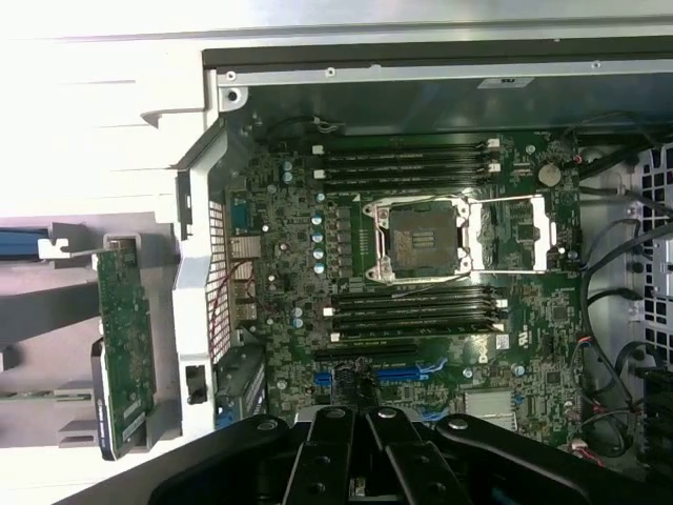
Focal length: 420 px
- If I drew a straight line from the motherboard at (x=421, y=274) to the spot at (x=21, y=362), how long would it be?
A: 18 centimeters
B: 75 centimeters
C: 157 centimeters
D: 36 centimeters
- D
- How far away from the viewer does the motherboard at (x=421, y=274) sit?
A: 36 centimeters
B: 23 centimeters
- A
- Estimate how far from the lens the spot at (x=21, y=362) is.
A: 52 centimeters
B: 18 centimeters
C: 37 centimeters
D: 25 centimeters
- C
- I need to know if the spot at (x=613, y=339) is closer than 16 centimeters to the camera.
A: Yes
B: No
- B
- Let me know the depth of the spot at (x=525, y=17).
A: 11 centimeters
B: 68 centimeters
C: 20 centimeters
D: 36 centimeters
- D
